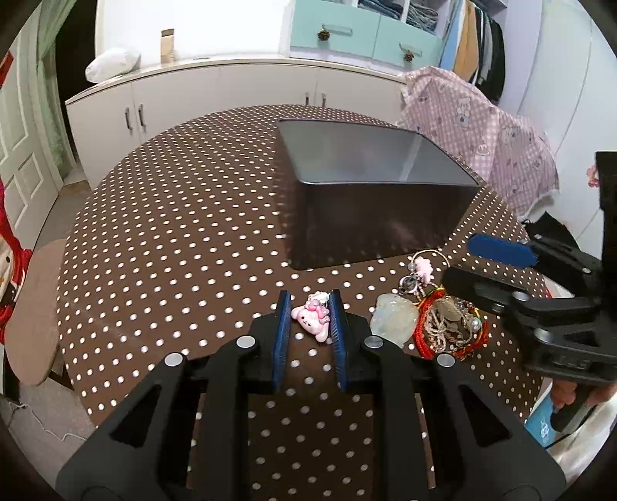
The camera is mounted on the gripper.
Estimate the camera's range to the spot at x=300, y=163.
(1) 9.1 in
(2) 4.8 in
(2)
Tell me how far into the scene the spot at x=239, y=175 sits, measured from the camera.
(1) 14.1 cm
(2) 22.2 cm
(2)
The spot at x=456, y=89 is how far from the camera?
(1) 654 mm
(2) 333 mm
(1)
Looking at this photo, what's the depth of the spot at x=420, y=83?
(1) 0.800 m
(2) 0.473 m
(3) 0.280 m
(1)
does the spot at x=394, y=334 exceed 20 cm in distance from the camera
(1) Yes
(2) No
(2)
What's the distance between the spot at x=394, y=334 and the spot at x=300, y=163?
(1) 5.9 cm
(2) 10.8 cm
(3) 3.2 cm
(2)
